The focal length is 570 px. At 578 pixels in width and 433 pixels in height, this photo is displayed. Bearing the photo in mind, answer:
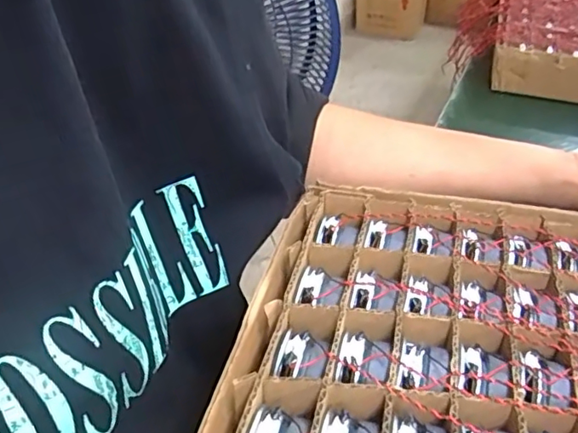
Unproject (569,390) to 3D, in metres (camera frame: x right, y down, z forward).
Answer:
(0.116, 0.072, 0.220)

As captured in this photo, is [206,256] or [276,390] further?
[206,256]

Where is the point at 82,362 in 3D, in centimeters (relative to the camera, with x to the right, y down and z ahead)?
(-7.1, 5.1, 21.0)

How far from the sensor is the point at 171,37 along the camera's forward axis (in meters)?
0.242

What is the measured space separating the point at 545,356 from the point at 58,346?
194 millimetres

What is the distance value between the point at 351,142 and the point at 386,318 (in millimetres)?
160

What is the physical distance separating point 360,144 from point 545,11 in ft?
1.401

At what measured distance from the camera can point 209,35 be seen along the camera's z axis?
0.842 ft

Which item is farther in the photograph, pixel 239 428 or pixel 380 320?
pixel 380 320

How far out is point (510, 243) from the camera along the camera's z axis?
0.978ft

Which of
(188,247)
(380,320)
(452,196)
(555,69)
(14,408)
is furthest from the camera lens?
(555,69)

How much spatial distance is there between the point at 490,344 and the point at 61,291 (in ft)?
0.572

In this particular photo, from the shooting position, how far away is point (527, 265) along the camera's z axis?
0.288m

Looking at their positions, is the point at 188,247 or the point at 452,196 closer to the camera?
the point at 188,247

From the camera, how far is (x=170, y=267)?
28.5 cm

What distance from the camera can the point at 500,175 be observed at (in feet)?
1.182

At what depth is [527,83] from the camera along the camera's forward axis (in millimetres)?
558

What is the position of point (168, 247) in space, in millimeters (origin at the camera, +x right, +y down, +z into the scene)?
(-56, 15, 282)

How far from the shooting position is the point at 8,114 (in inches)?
7.66

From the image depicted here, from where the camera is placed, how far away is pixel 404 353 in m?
0.240

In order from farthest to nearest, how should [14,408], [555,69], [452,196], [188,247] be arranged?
[555,69] → [452,196] → [188,247] → [14,408]

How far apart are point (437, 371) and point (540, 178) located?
17.6 centimetres

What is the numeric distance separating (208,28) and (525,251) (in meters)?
0.195
